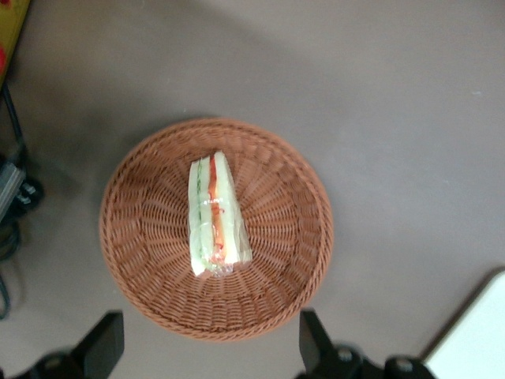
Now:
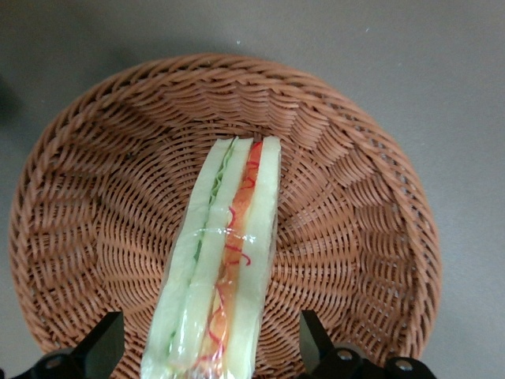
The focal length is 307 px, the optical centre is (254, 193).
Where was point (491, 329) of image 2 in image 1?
[380, 212]
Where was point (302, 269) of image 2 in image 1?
[262, 215]
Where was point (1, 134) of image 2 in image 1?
[73, 205]
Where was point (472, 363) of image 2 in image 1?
[379, 235]
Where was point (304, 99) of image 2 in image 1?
[224, 130]
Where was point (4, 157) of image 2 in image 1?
[78, 217]
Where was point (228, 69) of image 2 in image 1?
[184, 130]
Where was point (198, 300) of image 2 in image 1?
[206, 232]
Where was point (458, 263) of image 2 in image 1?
[346, 182]
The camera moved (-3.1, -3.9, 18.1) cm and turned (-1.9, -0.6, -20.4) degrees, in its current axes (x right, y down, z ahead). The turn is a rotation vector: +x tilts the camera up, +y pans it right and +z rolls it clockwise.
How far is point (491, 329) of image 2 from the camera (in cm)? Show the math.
In image 1: (380, 212)
Lens distortion: small
With the camera's turn undone = (380, 212) rotated by (1.9, 0.6, 20.4) degrees = (370, 245)
Disparity in x = 370 - 491 = -121 px
Pixels from centre = 370 - 254 = 116 px
Depth = (focal length · move right - pixels from centre · move ahead) / disparity = (307 · (-3.1) - 116 · 18.1) / (-121) = (-951.7 - 2099.6) / (-121) = -3051.3 / (-121) = 25.2 cm
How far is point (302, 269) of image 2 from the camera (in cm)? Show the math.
In image 1: (262, 215)
Lens distortion: small
With the camera's turn undone = (262, 215) rotated by (1.9, 0.6, 20.4) degrees = (259, 207)
Disparity in y = 207 - 269 = -62 px
Pixels from centre = 207 - 193 = 14 px
Depth = (focal length · move down - pixels from centre · move ahead) / disparity = (307 · (-3.9) - 14 · 18.1) / (-62) = (-1197.3 - 253.4) / (-62) = -1450.7 / (-62) = 23.4 cm
